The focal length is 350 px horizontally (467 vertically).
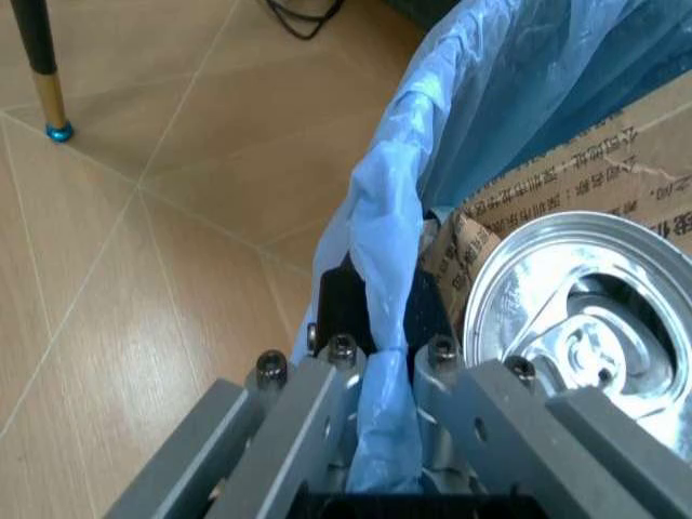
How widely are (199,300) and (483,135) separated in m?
0.452

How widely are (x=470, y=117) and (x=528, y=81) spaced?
0.035m

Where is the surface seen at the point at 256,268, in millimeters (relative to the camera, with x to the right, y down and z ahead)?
(-139, 9, 563)

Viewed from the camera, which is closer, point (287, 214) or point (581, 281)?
point (581, 281)

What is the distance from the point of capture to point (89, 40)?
581 mm

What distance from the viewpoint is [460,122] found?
0.175 meters

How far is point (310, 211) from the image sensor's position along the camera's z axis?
621 mm

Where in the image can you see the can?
(584, 313)

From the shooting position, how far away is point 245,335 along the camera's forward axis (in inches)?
20.80

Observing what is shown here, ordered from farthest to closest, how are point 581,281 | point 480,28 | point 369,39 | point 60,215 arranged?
1. point 369,39
2. point 60,215
3. point 480,28
4. point 581,281

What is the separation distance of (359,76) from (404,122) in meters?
0.694

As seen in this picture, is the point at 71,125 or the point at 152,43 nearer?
the point at 71,125

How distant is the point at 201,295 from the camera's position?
52.6 cm

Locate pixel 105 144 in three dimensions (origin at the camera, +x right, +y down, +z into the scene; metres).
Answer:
(-0.371, -0.137, 0.541)

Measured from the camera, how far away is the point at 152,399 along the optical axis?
1.533 ft

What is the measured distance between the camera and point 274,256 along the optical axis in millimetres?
577

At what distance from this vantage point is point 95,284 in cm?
48.6

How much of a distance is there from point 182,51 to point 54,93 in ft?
0.739
